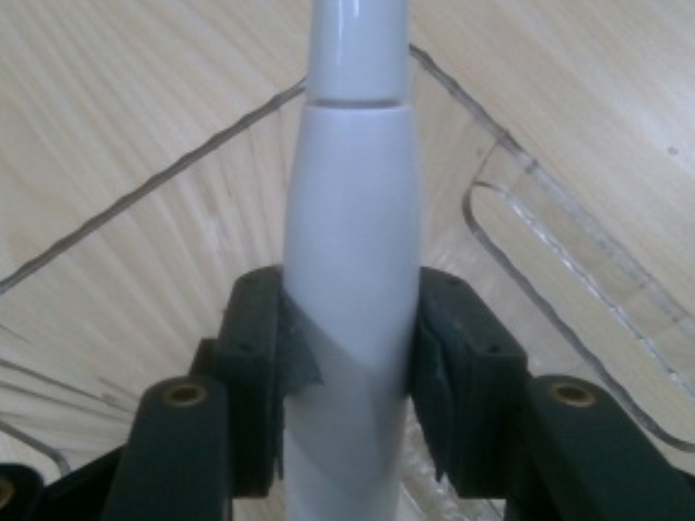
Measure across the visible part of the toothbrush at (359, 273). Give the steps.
Real size: about 2.2 cm
Opposite edges: (284, 273), (417, 273)
Apparent size = 417 - 284 = 133 px
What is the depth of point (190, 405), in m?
0.067
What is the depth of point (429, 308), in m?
0.089
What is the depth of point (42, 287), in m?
0.200
